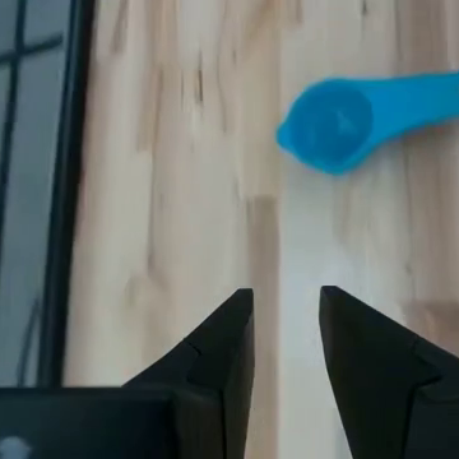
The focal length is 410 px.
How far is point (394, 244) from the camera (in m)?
0.297
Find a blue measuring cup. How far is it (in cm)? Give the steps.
Position in the image: (349, 114)
Opposite edges: (285, 148), (455, 72)
Span in the image = sqrt((455 - 285)^2 + (148 - 72)^2) = 186 px
Physical span ≈ 12.4 cm
Depth = focal length * physical span / span in the image = 410 * 12.4 / 186 = 27.3 cm
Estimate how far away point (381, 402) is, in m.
0.067
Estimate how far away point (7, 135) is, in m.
1.855
